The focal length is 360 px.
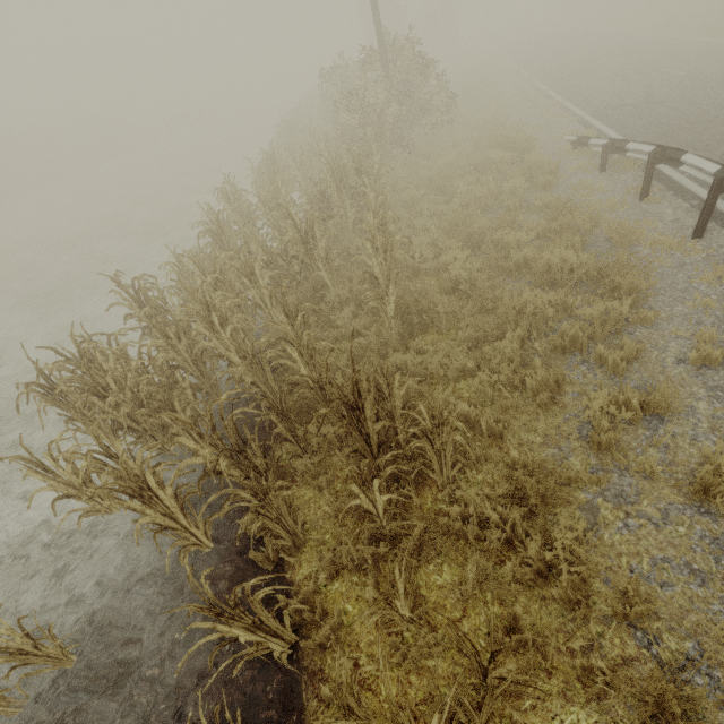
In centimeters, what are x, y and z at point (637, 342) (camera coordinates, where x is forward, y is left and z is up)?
(472, -359, 26)

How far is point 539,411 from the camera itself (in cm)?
407

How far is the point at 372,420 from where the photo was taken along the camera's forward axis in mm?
3580

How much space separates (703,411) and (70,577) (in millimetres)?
7497

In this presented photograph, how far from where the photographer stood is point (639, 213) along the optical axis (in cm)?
708

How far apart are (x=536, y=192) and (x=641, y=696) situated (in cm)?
939

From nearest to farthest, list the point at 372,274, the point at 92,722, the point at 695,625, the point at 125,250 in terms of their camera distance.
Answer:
1. the point at 695,625
2. the point at 92,722
3. the point at 372,274
4. the point at 125,250

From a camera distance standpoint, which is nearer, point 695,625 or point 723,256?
point 695,625

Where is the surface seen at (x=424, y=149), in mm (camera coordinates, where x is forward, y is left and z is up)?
(13344, -2314, 7819)

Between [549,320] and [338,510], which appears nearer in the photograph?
[338,510]

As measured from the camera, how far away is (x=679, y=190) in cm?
719

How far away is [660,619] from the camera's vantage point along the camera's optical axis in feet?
8.98

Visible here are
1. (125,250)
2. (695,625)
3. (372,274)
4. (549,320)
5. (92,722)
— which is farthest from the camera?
(125,250)

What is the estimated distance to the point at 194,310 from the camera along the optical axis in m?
4.88

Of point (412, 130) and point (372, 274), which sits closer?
point (372, 274)

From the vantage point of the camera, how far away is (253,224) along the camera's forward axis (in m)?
9.87

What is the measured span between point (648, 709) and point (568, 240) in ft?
20.4

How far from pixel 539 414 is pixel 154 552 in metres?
4.92

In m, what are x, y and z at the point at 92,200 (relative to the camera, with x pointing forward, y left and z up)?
(25.88, 19.28, 11.52)

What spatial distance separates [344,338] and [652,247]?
5.50 metres

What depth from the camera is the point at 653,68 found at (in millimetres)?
14375

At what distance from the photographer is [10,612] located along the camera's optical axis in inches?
168
